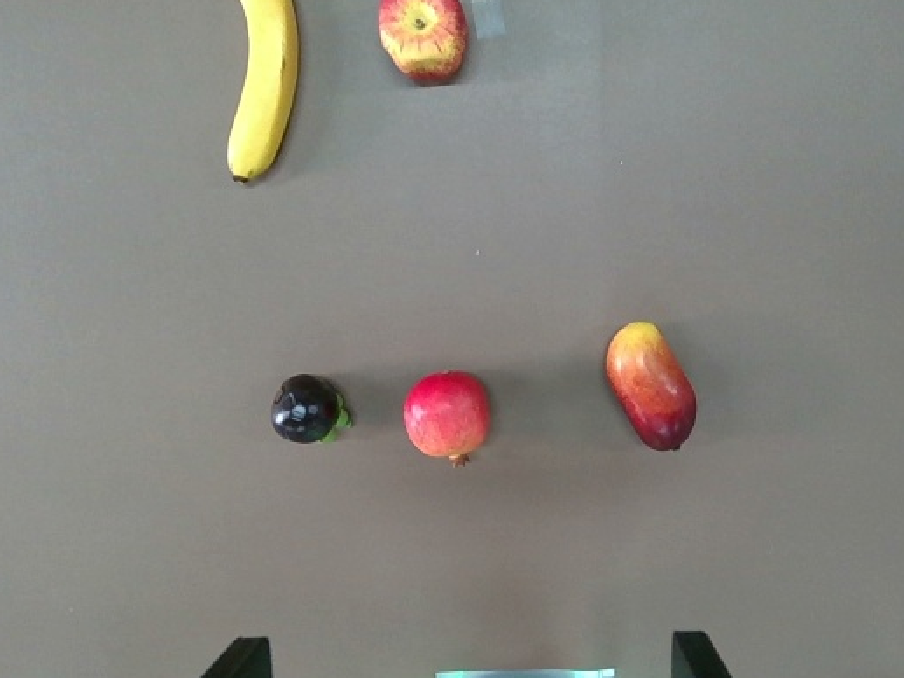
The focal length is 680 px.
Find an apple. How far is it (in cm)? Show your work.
Location: (422, 23)
Endpoints: (380, 28), (465, 28)
Size in the image = 465 - 380 = 85 px
Physical size ≈ 6.5 cm
Depth = focal length × physical size / size in the image = 680 × 6.5 / 85 = 52.0 cm
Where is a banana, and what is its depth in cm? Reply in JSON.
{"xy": [263, 110], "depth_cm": 55.4}
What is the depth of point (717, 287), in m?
0.61
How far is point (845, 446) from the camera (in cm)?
65.6
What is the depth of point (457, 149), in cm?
58.6
